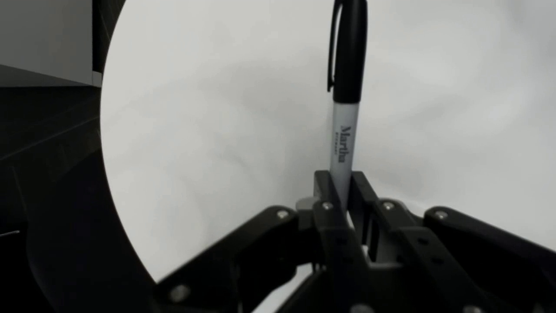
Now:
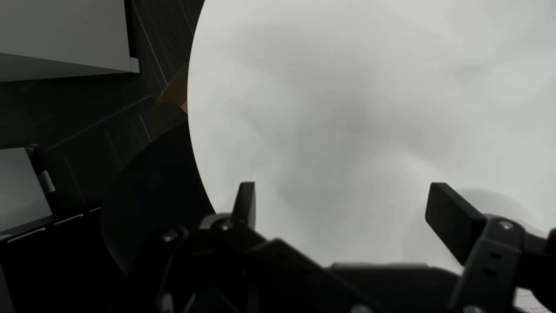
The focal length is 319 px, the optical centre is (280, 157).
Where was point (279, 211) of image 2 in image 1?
[186, 220]
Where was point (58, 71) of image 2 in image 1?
[11, 77]
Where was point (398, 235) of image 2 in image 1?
hidden
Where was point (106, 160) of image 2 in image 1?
[57, 175]
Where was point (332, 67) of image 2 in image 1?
[247, 70]
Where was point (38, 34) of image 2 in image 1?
out of view
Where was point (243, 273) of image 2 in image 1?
on the gripper
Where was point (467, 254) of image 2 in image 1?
on the gripper
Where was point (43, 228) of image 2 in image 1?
out of view
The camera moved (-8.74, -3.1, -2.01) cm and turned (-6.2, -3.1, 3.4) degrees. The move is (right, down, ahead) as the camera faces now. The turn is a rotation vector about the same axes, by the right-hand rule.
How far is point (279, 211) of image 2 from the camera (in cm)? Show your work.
In image 1: (186, 220)
Lens distortion: small
Corrected for the turn = (186, 220) rotated by (6.2, 3.1, -3.4) degrees = (209, 189)
Disparity in x = 209 - 279 = -70 px
Pixels from centre = 209 - 280 = -71 px
Depth = (focal length × move right - pixels from centre × move ahead) / disparity = (319 × (-8.74) - (-71) × (-2.01)) / (-70) = (-2788.06 - 142.71) / (-70) = -2930.77 / (-70) = 41.9 cm
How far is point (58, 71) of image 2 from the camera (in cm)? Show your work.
In image 1: (11, 77)
Lens distortion: small
Corrected for the turn = (11, 77) rotated by (6.2, 3.1, -3.4) degrees = (27, 59)
Disparity in x = 27 - 58 = -31 px
Pixels from centre = 27 - 280 = -253 px
Depth = (focal length × move right - pixels from centre × move ahead) / disparity = (319 × (-8.74) - (-253) × (-2.01)) / (-31) = (-2788.06 - 508.53) / (-31) = -3296.59 / (-31) = 106.3 cm
